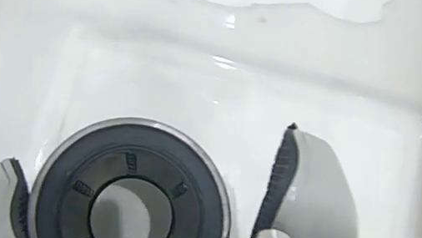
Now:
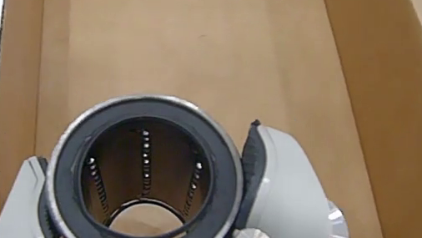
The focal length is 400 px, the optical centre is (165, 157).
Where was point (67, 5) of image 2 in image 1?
out of view
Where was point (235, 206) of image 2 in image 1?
moved
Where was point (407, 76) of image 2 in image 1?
out of view
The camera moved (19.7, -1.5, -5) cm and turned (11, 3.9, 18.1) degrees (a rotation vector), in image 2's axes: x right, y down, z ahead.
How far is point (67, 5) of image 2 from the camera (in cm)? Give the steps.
Same point in image 1: out of view, so can't triangulate
Depth: about 27.9 cm
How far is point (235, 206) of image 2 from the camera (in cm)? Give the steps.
Same point in image 1: it moved, so can't triangulate
Depth: about 10.2 cm
